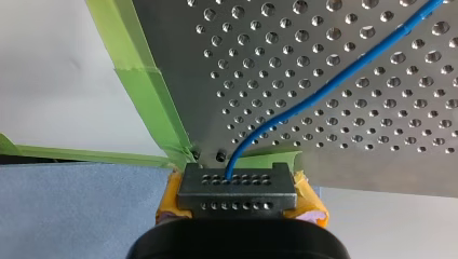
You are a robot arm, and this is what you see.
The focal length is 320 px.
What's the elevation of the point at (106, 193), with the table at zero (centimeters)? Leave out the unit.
1.6
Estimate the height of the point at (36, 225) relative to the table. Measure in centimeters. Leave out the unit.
6.2
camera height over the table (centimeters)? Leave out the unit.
20.3
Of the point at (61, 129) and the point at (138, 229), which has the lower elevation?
point at (61, 129)
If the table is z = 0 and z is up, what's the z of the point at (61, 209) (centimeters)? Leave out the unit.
4.0
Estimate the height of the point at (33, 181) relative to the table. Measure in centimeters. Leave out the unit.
2.5
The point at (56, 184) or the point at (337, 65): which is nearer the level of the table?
point at (337, 65)
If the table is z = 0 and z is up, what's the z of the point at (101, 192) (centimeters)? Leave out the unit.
1.7
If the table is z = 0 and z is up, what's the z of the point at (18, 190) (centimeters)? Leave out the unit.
3.7
